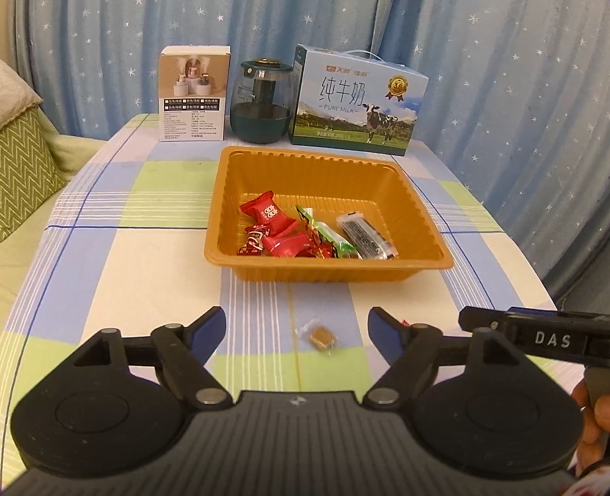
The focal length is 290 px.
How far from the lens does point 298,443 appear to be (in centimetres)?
4.7

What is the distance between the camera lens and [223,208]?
0.315 metres

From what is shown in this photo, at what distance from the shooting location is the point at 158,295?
28.9 centimetres

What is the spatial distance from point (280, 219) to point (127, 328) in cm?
22.4

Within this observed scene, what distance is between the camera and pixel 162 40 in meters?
0.683

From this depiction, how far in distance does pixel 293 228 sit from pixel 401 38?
2.267ft

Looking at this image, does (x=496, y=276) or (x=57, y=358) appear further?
(x=496, y=276)

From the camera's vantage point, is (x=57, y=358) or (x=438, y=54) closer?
(x=57, y=358)

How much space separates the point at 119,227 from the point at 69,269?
3.74 inches

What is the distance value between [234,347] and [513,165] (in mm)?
1061

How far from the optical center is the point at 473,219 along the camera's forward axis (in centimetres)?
51.3

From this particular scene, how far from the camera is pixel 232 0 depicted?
23.25 inches

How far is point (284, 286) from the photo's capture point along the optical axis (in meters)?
0.332

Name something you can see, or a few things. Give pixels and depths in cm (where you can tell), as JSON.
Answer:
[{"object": "white product box", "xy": [193, 95], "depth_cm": 47.8}, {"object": "green packet", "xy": [330, 235], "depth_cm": 35.7}, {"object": "blue milk carton", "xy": [356, 103], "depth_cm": 55.1}, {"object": "dark green glass jar", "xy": [262, 103]}, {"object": "clear black-printed packet", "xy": [366, 235]}, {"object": "orange plastic tray", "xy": [423, 243], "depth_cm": 36.0}]

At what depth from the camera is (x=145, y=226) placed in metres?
0.354

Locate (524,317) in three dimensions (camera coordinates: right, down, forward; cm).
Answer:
(13.5, 4.4, 14.0)

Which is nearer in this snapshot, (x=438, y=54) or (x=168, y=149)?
(x=168, y=149)

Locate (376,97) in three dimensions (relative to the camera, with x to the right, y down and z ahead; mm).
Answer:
(152, -314, 546)
